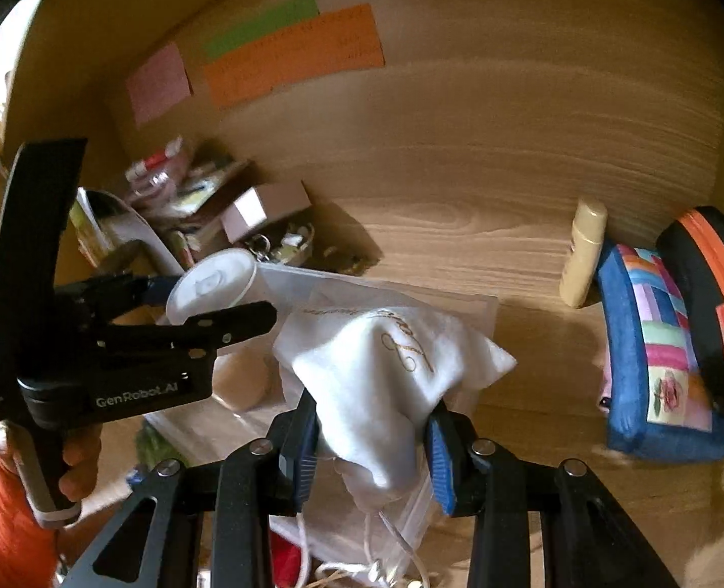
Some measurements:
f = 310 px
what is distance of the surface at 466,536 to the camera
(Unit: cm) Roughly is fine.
14 cm, roughly.

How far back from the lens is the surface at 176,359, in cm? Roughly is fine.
Approximately 10 cm.

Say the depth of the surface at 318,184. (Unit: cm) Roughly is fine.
32 cm, roughly.

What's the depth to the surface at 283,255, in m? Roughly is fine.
Roughly 0.30 m from the viewpoint.

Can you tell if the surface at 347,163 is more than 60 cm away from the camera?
nope

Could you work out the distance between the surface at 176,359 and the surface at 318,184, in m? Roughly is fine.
~0.26 m

